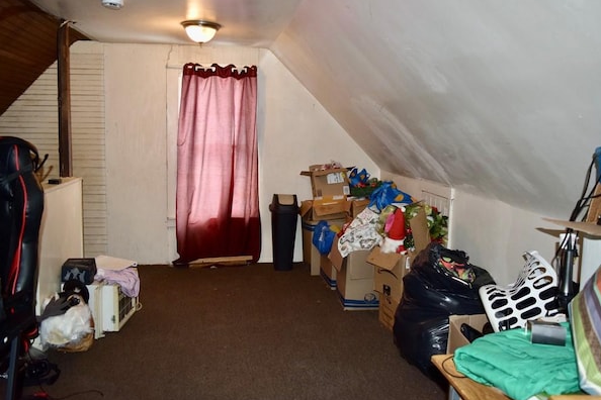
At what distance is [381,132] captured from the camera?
403 cm

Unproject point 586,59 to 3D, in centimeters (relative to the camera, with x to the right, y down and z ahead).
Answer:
(84, -41, 152)

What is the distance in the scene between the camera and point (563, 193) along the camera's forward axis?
2.30 meters

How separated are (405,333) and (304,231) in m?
2.42

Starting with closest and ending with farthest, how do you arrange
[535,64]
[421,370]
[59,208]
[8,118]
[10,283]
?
[535,64]
[10,283]
[421,370]
[59,208]
[8,118]

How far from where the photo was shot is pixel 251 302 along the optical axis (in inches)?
163

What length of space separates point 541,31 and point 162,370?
2.55 metres

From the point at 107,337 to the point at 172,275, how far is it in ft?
4.93

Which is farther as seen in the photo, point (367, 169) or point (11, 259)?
point (367, 169)

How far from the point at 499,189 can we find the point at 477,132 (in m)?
0.48

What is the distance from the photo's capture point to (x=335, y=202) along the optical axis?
190 inches

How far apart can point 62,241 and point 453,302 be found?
256 cm

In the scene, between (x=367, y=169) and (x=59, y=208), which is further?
(x=367, y=169)

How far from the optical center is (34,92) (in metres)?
4.92

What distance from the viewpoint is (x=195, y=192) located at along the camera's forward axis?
16.7 ft

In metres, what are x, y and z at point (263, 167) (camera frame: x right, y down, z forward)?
(-0.38, -0.34, 5.31)

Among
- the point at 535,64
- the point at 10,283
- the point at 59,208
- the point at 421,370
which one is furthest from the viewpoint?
the point at 59,208

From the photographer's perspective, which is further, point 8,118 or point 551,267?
point 8,118

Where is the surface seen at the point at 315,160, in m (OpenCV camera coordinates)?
(0.15, -0.42, 5.37)

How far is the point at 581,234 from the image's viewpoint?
2.08 meters

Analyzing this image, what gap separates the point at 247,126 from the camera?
5.10 meters

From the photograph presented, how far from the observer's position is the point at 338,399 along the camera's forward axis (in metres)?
2.67

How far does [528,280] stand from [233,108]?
3.54 m
